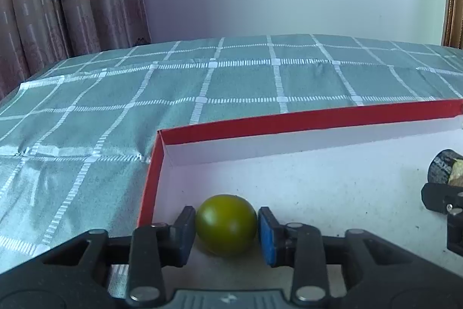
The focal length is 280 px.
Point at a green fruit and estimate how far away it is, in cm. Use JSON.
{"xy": [227, 224], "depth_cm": 13.4}
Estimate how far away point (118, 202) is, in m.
0.20
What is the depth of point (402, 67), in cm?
38.0
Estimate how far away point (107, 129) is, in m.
0.28
